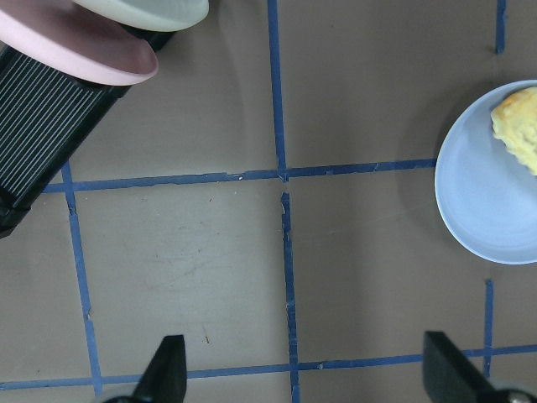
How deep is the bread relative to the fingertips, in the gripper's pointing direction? about 0.250 m
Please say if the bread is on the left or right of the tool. right
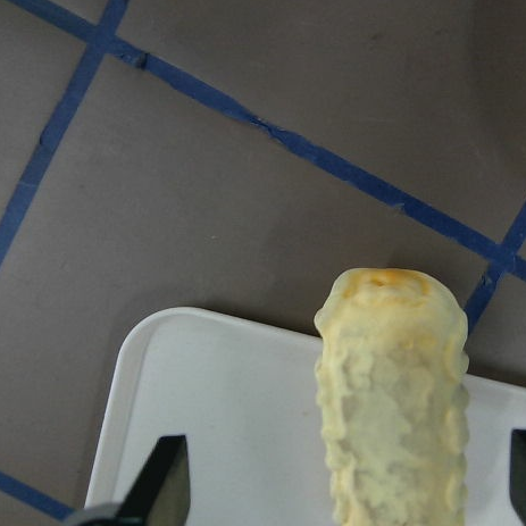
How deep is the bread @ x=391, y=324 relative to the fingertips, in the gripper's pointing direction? about 0.067 m
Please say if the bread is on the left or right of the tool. right
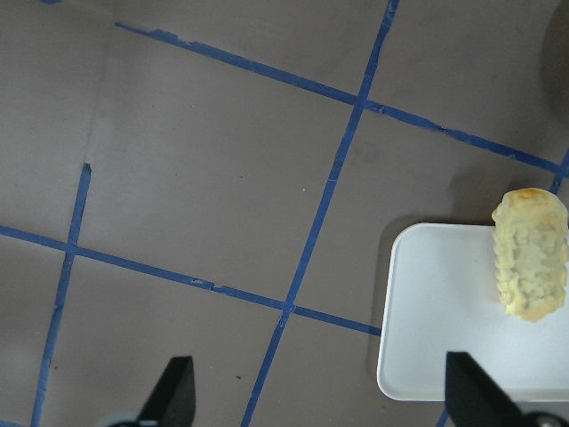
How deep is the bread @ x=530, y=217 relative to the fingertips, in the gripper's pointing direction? about 0.247 m
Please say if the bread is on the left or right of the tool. right
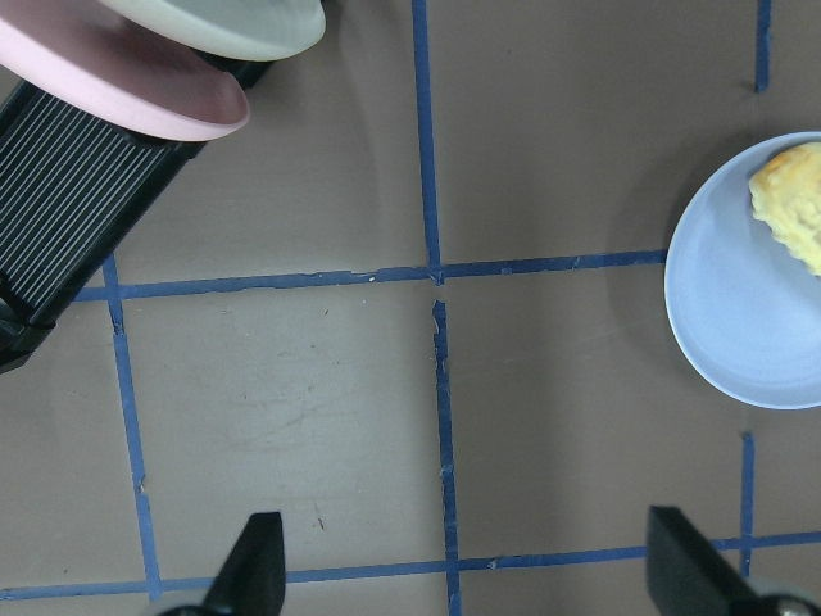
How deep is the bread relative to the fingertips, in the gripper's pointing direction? about 0.256 m
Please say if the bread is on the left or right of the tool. right
